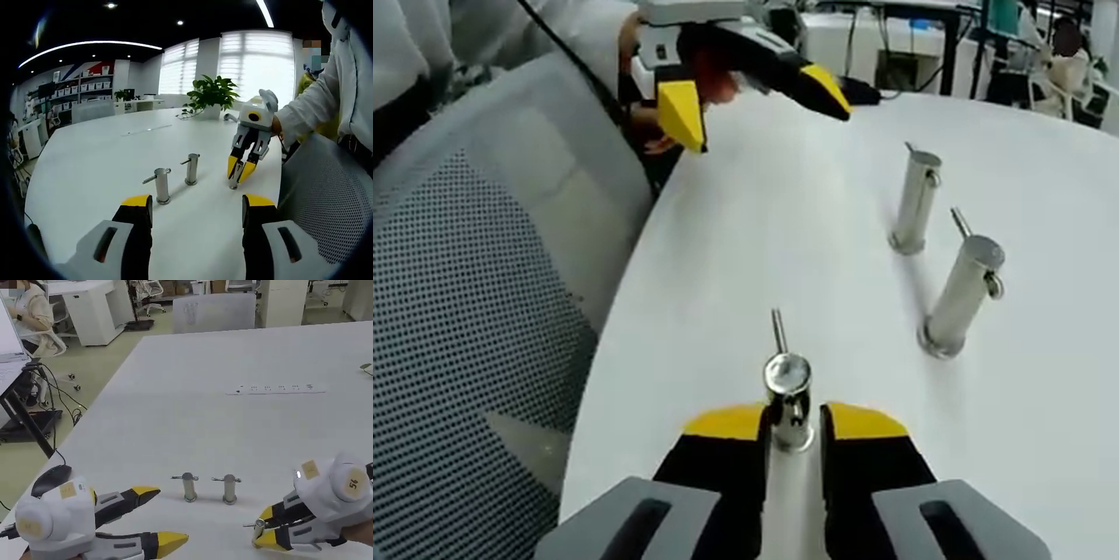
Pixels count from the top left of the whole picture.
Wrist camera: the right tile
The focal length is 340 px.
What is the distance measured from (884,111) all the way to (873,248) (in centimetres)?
28.3

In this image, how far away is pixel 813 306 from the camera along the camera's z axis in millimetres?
180

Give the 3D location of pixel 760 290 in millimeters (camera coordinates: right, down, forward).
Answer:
(9, 6, 192)

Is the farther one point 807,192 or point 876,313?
point 807,192

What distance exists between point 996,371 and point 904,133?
292 millimetres

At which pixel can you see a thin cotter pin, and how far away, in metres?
(776, 330), 0.169 metres

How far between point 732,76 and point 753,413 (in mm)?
239

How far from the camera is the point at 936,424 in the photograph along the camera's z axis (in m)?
0.123

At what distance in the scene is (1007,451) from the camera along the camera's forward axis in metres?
0.103

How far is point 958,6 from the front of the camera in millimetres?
360

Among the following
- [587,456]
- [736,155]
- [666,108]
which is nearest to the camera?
[587,456]

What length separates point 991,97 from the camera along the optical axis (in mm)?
1482

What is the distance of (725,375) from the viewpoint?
6.20 inches

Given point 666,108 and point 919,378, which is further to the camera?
point 666,108

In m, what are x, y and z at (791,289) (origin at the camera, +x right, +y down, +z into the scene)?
(0.026, 0.005, 0.191)

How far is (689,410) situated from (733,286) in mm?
78

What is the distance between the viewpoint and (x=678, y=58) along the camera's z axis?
17.7cm

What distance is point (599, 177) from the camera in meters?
0.249
